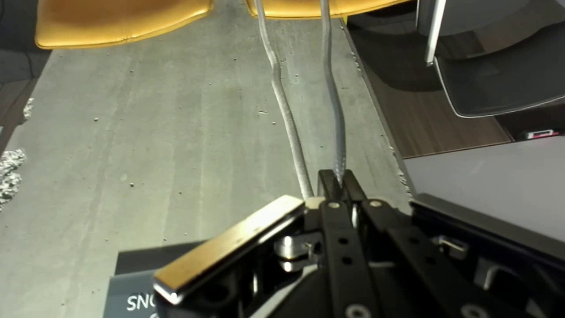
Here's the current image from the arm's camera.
Q: Which is the far one, the spot at pixel (129, 15) or the spot at pixel (64, 70)?
A: The spot at pixel (64, 70), it's more distant.
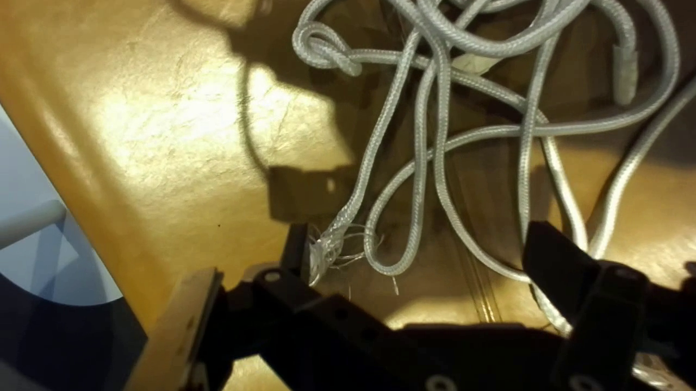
Q: Which is the far one, the spot at pixel (578, 155) or the spot at pixel (140, 315)?
A: The spot at pixel (140, 315), it's more distant.
